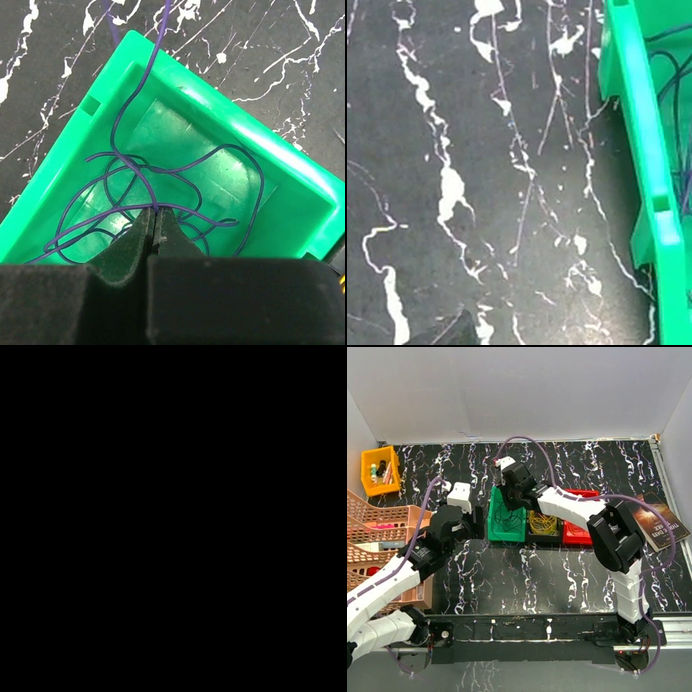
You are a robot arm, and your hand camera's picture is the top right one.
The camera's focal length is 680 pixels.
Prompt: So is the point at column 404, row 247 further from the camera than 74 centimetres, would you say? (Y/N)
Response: N

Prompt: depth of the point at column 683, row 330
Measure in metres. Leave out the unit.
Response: 0.261

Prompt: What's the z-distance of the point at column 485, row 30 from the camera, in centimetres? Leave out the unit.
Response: 37.3

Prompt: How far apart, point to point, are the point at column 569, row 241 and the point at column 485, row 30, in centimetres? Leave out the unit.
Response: 12.4

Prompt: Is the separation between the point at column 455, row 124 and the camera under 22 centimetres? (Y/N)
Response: N

